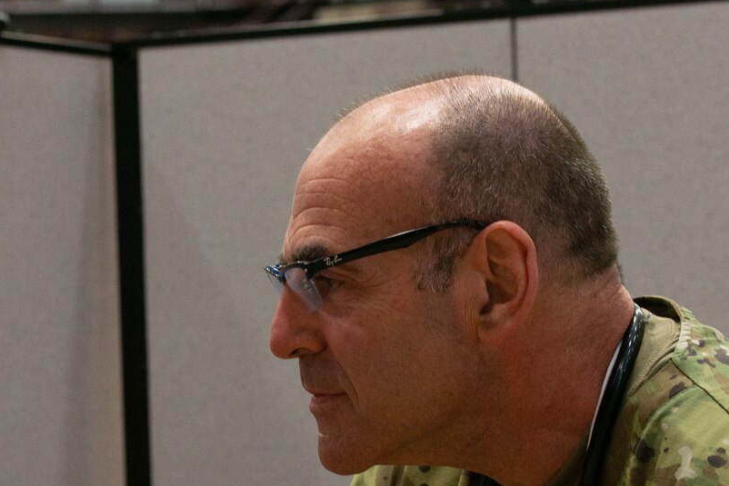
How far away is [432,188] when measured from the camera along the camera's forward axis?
155cm

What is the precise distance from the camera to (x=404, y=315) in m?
1.55

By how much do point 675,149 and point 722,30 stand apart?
9.7 inches

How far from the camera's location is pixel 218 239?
10.6ft

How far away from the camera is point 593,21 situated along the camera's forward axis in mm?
3070

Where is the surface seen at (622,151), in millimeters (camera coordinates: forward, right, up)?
(3056, 515, 182)

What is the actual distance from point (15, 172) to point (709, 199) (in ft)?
4.74

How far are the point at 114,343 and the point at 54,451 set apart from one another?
0.30m

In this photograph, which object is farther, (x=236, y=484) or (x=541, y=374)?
(x=236, y=484)

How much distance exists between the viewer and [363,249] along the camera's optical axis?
1.55 m

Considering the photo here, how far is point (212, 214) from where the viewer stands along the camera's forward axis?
10.6ft

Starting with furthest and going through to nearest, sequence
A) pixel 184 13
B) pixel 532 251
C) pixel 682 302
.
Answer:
pixel 184 13, pixel 682 302, pixel 532 251

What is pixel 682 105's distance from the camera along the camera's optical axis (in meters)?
3.04

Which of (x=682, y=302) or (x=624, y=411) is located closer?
(x=624, y=411)

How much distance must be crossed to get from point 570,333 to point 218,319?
1.72 meters

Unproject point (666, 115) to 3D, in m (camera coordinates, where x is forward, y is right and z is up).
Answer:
(3.04, 0.60, 0.25)

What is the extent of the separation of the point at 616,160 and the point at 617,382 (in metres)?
1.55

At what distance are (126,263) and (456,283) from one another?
1.85 m

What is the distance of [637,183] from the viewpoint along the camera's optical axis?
3.04 meters

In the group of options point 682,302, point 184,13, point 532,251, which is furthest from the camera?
point 184,13

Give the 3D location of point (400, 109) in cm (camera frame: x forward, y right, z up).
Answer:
(160, 4, 14)

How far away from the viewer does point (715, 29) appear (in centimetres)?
303

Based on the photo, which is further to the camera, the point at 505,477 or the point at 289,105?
the point at 289,105
